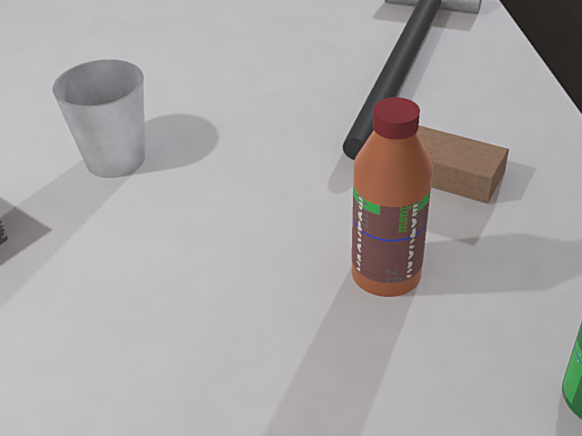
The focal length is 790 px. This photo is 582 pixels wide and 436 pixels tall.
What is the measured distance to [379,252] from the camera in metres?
0.566

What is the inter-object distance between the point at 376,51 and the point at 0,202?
42.7 cm

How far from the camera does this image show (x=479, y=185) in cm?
66.2

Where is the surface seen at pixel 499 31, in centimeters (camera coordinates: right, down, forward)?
(23.3, -20.9, 89.0)

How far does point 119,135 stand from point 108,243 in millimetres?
98

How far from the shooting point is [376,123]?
20.29 inches

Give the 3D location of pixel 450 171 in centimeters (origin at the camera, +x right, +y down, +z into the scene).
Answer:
(13.4, -3.9, 66.8)

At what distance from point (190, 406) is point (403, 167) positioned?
213 mm

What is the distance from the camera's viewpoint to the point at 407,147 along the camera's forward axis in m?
0.519

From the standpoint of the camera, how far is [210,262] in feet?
2.064

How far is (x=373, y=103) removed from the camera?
0.746 metres

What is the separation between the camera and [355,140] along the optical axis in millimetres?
706

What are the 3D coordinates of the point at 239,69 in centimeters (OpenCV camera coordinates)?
(-5.5, -16.0, 85.0)

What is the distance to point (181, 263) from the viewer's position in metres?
0.629

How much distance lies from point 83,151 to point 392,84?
30.1 centimetres

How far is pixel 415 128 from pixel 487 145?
0.193 m

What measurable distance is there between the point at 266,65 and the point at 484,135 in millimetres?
250

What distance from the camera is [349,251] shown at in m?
0.633
